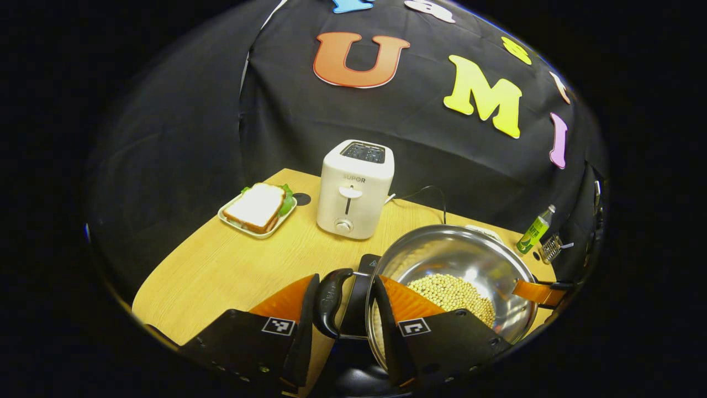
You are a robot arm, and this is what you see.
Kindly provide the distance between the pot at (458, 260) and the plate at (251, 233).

34.1 cm

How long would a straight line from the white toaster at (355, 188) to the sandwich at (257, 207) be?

18.6 cm

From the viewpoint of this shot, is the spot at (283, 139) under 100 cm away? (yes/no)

yes

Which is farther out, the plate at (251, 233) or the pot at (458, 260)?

the plate

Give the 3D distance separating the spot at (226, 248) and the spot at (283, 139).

46.9 cm

